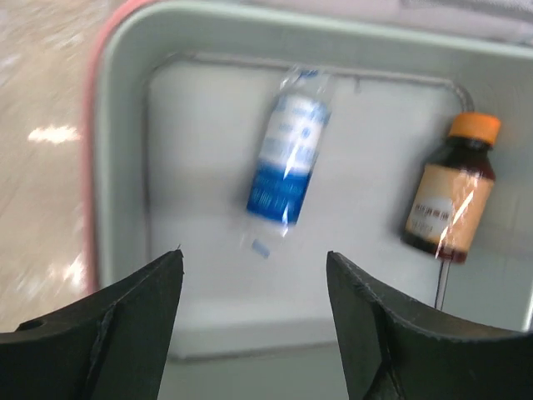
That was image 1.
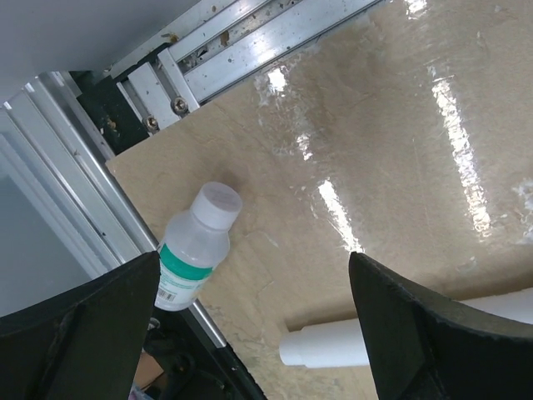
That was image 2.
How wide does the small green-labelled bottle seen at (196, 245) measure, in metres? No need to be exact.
0.04
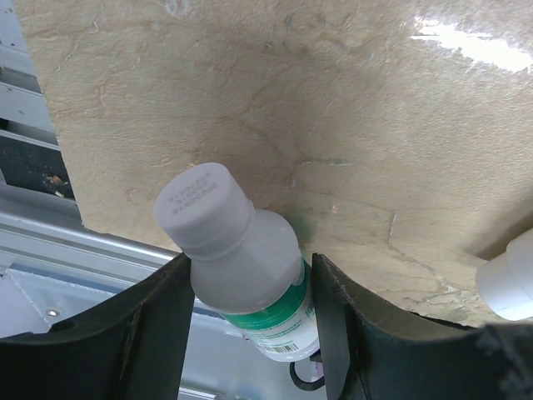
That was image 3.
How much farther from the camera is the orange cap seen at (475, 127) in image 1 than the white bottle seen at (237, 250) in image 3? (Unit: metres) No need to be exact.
0.10
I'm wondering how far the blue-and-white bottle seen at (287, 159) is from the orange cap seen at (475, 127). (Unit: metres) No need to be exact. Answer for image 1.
0.13
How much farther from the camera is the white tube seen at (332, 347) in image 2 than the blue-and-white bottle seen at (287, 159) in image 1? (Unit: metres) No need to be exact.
0.05
